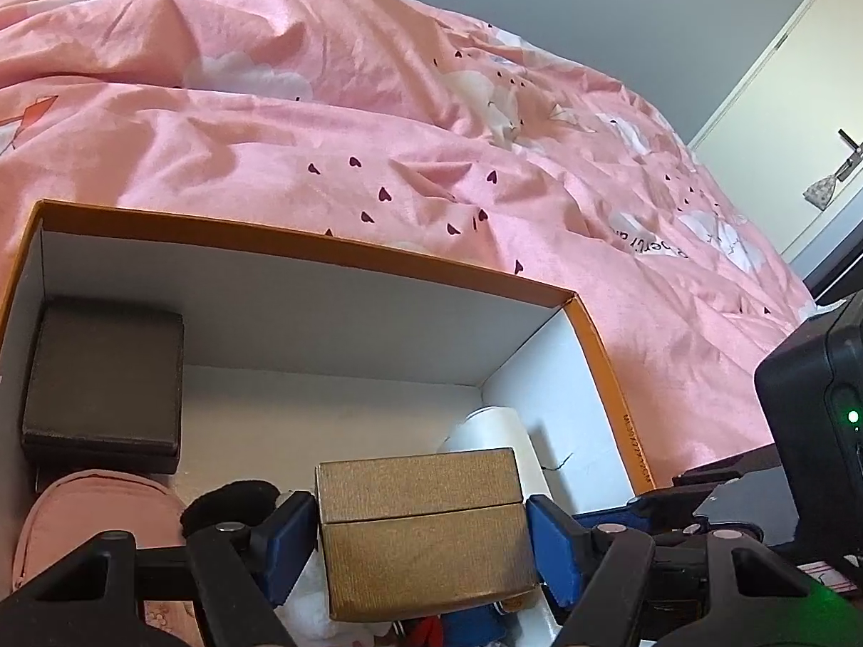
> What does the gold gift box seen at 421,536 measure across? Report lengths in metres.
Approximately 0.054 metres.
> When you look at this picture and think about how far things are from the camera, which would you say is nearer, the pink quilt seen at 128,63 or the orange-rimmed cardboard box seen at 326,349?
The orange-rimmed cardboard box.
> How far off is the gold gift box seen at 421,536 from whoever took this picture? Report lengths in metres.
Approximately 0.134 metres.
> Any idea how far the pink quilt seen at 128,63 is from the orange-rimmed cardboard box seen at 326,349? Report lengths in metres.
Approximately 0.378 metres.
